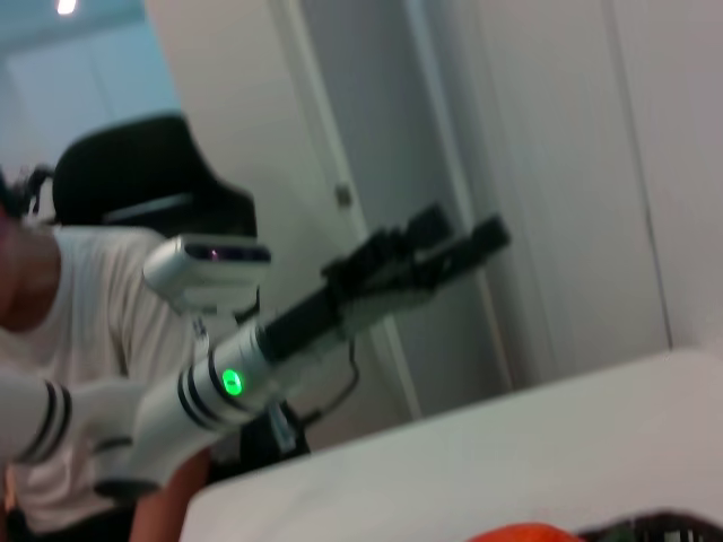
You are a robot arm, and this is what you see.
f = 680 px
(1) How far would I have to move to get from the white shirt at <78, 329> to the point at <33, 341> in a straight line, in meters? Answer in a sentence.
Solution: The 3D distance between the white shirt at <78, 329> and the point at <33, 341> comes to 0.058 m.
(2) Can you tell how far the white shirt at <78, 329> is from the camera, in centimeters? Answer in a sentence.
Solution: Relative to the camera, the white shirt at <78, 329> sits at a depth of 91.6 cm.
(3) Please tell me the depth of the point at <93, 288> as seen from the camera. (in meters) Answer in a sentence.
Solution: The estimated depth of the point at <93, 288> from the camera is 0.925 m.
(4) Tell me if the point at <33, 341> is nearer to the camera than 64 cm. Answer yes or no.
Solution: no
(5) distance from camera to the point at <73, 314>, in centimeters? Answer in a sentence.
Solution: From the lens, the point at <73, 314> is about 91.8 cm away.
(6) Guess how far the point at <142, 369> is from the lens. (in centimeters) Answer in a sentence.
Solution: The range from the camera to the point at <142, 369> is 91.4 cm.
